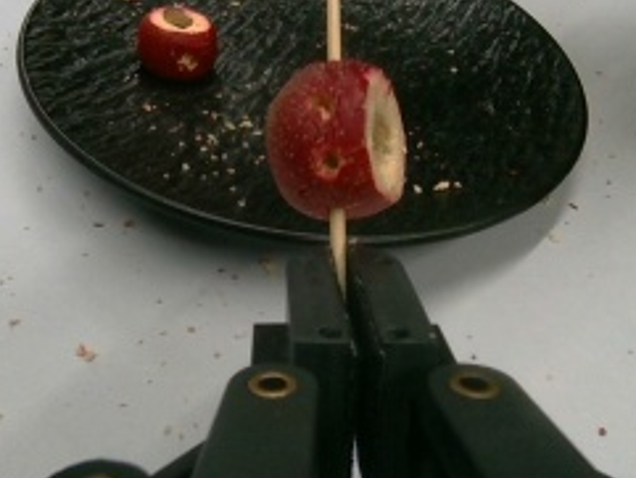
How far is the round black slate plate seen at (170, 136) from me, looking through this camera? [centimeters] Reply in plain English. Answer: Looking through the camera, the round black slate plate seen at (170, 136) is about 18.5 centimeters away.
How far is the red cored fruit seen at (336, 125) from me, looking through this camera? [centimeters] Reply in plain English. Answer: Looking through the camera, the red cored fruit seen at (336, 125) is about 8.2 centimeters away.
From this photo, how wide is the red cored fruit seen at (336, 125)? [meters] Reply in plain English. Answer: The estimated width of the red cored fruit seen at (336, 125) is 0.022 meters.
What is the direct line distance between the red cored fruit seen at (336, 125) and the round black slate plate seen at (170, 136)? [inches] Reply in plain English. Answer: The Euclidean distance from the red cored fruit seen at (336, 125) to the round black slate plate seen at (170, 136) measures 4.5 inches.
